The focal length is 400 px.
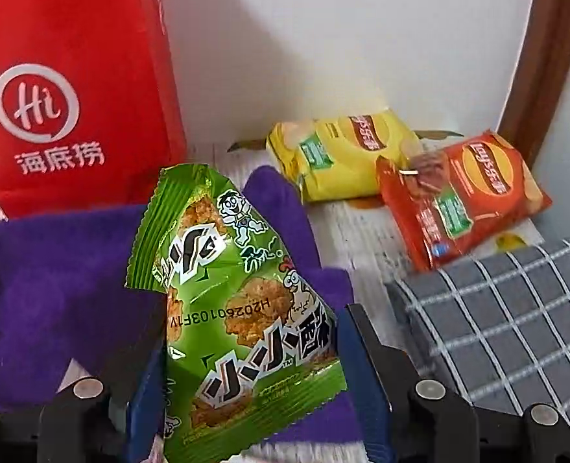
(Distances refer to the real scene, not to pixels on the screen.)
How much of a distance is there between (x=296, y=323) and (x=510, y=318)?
266 mm

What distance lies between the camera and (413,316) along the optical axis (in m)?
0.287

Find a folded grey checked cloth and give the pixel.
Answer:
(563, 340)

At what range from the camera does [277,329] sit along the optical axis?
3.89 inches

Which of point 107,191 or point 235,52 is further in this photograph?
point 235,52

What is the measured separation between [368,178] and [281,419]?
0.334 meters

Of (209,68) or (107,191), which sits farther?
(209,68)

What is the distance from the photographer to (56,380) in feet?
0.870

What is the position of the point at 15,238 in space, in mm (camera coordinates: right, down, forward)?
(-275, 11, 342)

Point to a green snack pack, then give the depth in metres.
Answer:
(239,321), 0.095 metres

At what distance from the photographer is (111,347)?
292 mm

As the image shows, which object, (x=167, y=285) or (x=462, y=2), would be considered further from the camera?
(x=462, y=2)

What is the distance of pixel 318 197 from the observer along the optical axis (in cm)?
39.8

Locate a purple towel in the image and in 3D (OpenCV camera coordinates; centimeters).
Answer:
(38, 301), at (-22.8, 6.9, 31.6)

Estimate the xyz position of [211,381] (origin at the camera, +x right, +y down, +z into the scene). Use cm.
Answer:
(-1.8, 3.7, 9.2)

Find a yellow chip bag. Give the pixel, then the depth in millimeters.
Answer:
(343,152), 404 millimeters

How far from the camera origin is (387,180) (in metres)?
0.380

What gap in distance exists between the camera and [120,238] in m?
0.360

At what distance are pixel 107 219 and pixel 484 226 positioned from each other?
1.193ft

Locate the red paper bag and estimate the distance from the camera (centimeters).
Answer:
[51,94], 27.9 centimeters

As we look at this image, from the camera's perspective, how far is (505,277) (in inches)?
12.36

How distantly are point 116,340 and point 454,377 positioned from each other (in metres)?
0.259

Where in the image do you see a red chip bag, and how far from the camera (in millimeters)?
[466, 191], 357 millimeters
